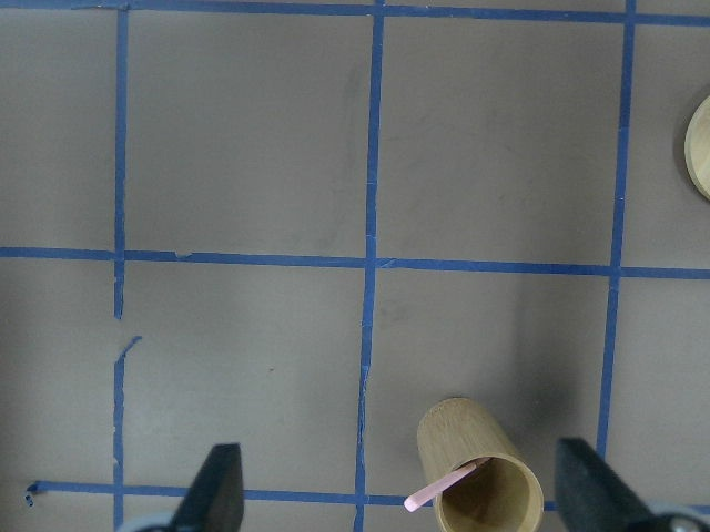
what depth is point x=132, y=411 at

51.2 cm

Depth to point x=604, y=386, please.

50.3 cm

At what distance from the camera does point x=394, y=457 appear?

51.1 cm

